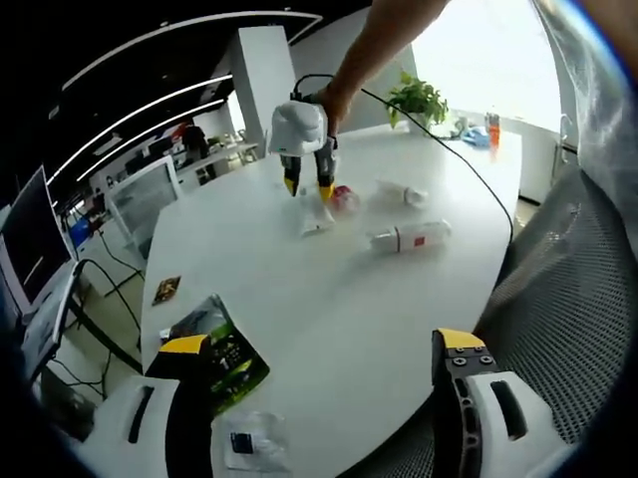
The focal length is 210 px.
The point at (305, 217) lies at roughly 0.38 m from the camera.
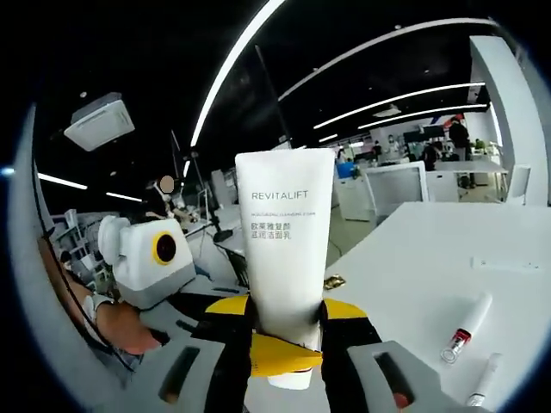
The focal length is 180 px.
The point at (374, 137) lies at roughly 4.60 m from the camera.
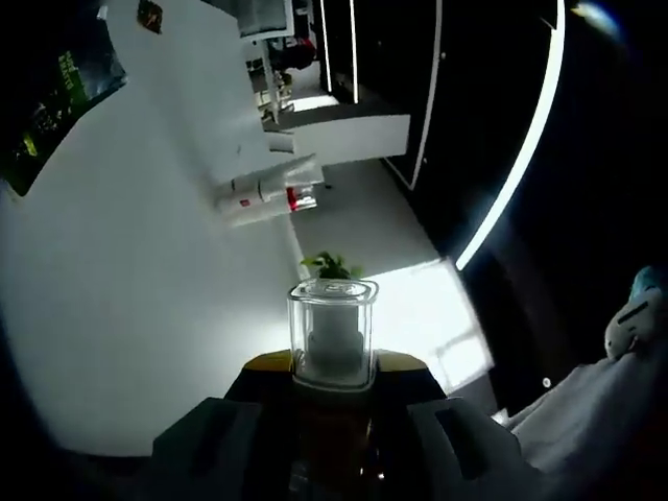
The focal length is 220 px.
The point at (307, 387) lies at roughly 0.08 m from the camera.
